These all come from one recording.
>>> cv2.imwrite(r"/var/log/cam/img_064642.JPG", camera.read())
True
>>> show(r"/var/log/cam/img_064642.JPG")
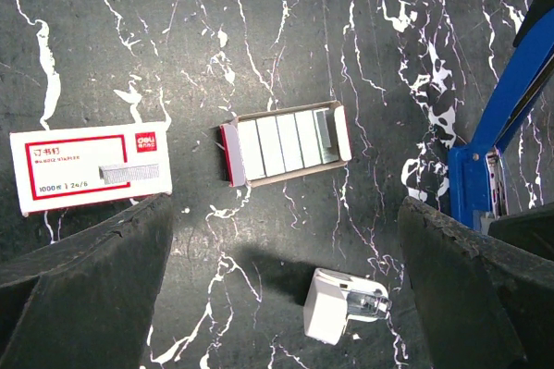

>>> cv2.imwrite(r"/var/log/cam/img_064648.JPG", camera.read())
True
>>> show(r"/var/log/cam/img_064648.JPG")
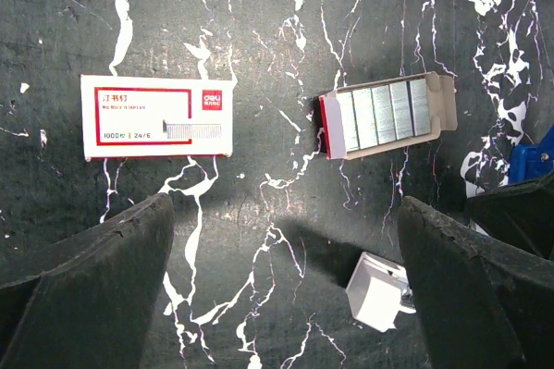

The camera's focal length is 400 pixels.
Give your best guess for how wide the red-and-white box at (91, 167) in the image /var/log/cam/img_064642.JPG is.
1.4 in.

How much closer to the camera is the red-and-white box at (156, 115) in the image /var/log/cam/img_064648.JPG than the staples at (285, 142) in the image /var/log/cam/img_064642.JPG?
2.2 in.

